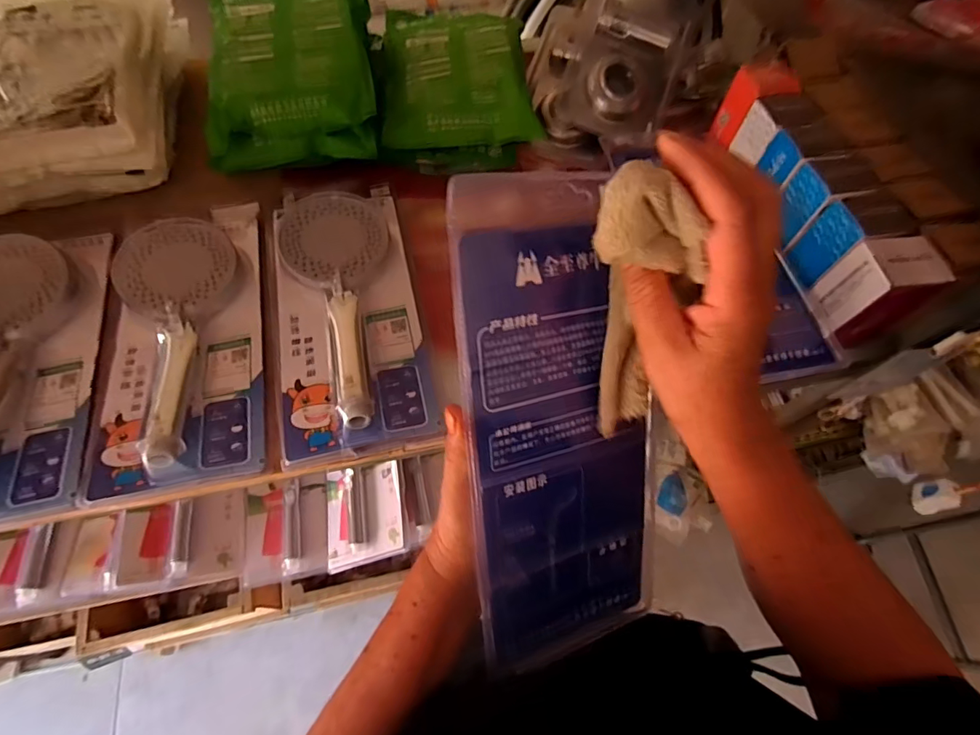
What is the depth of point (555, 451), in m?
0.288
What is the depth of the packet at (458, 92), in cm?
59.3
